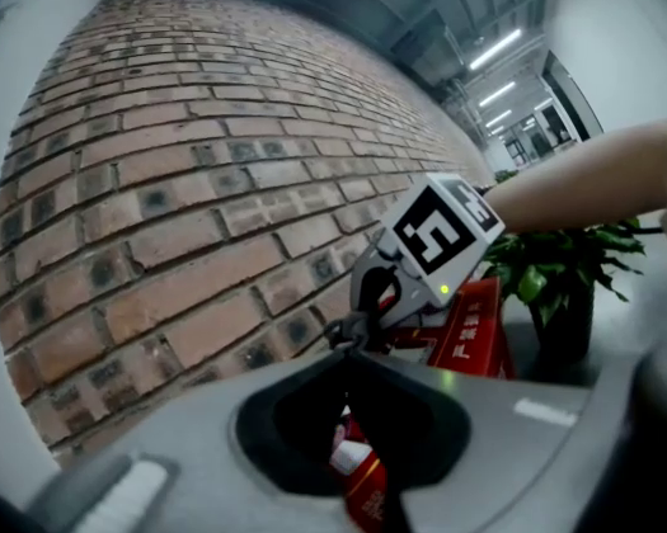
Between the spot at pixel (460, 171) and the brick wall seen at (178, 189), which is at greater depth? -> spot at pixel (460, 171)
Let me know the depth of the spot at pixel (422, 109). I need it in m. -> 1.300
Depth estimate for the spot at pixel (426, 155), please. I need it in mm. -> 824
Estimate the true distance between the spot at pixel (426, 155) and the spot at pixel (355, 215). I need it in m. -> 0.761
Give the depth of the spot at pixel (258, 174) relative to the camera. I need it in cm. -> 28.1
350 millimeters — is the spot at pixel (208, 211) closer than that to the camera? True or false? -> True
